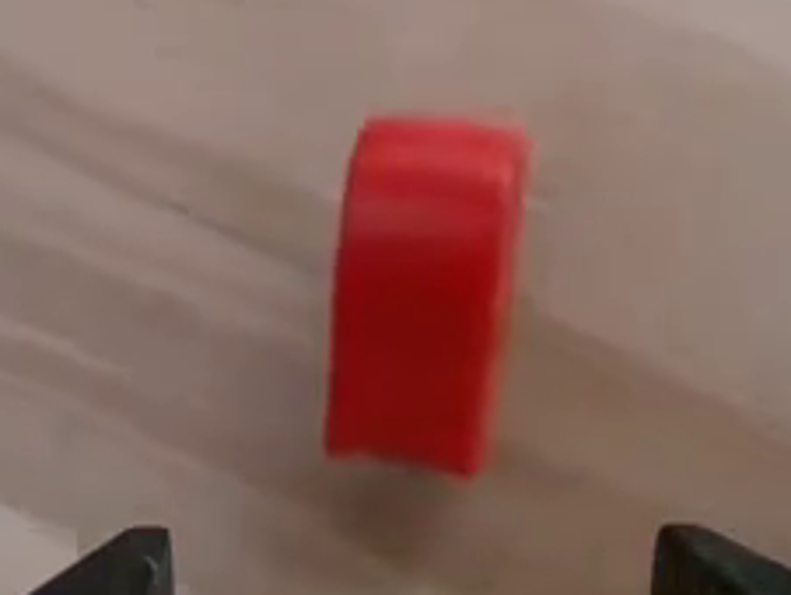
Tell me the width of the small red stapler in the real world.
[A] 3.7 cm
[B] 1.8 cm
B

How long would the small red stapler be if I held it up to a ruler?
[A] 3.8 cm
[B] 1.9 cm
A

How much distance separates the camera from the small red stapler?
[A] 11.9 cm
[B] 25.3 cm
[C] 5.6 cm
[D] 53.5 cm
A

